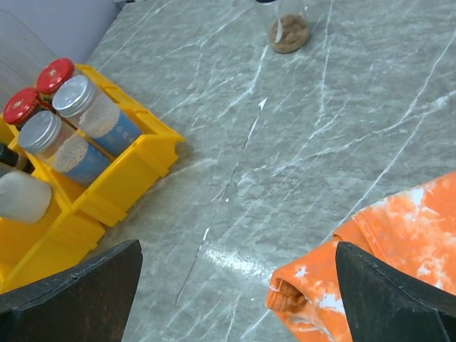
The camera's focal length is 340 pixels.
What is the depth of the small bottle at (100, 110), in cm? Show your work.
Physical size ≈ 5.4 cm
Opposite edges: (83, 129), (111, 100)
Size in pixels = √((111 - 83)² + (129 - 100)²) = 40 px
Depth = focal length × physical size / size in pixels = 340 × 5.4 / 40 = 45.9 cm
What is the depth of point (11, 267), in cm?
52.4
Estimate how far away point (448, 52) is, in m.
0.424
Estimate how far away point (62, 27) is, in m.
0.772
